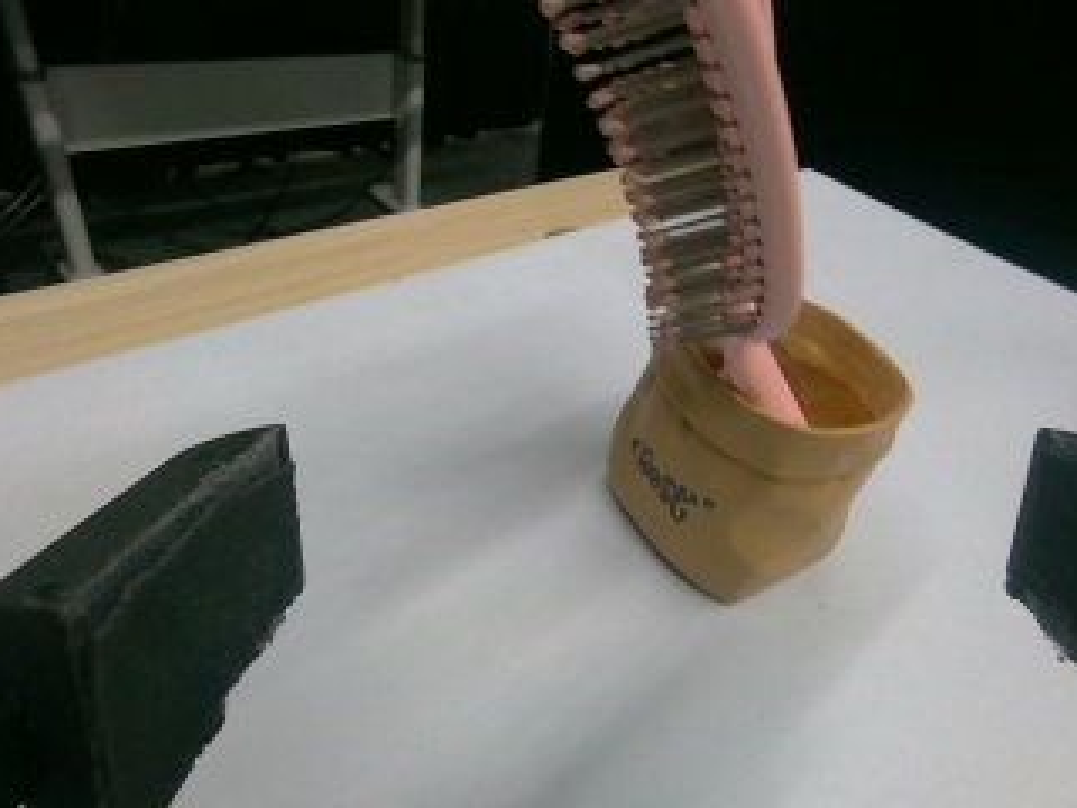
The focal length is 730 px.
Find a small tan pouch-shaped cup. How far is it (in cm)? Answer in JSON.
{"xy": [735, 483], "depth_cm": 21.1}
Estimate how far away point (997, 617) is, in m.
0.26
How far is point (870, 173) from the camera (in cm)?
105.7
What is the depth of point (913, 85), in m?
0.98
